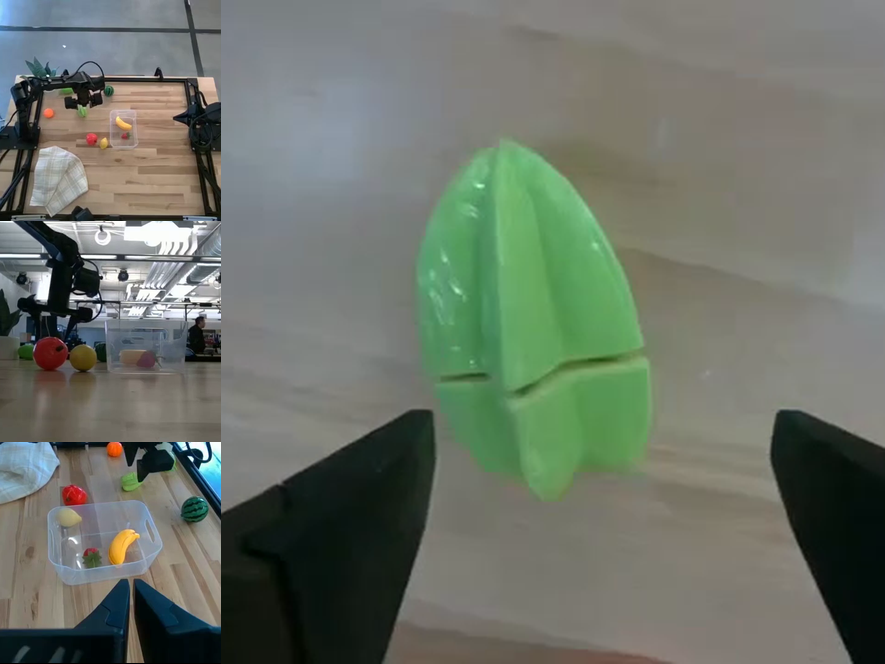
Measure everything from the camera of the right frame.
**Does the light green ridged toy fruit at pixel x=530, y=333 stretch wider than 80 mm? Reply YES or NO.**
NO.

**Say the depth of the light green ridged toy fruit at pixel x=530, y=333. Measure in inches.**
Approximately 4.6 in.

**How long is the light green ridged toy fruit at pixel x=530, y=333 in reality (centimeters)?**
Approximately 6.9 cm.

